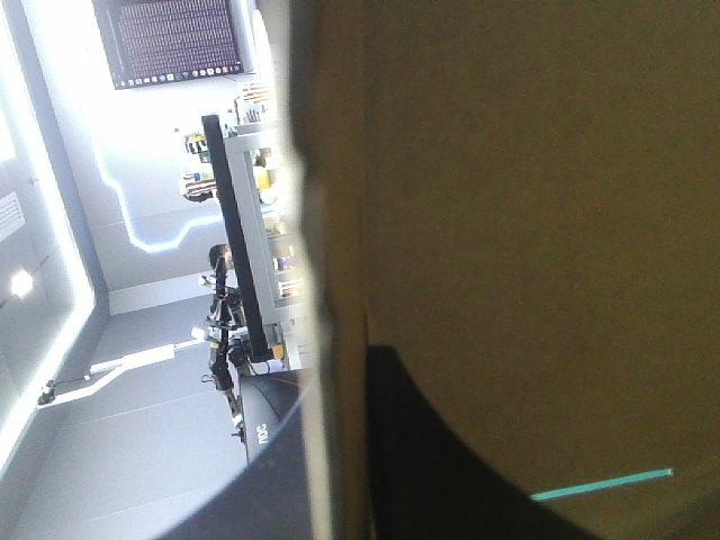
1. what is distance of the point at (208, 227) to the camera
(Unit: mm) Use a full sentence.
The estimated depth of the point at (208, 227) from the camera is 4452 mm.
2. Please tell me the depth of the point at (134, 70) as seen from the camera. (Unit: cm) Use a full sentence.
Looking through the camera, the point at (134, 70) is about 404.7 cm away.
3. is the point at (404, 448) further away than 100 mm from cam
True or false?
false
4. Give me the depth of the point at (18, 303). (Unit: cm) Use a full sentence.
The depth of the point at (18, 303) is 340.8 cm.
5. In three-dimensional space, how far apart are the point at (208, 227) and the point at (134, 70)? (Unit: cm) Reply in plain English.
Straight-line distance, the point at (208, 227) to the point at (134, 70): 126.9 cm.
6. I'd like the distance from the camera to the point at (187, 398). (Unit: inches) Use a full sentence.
The camera sees the point at (187, 398) at a depth of 125.6 in.
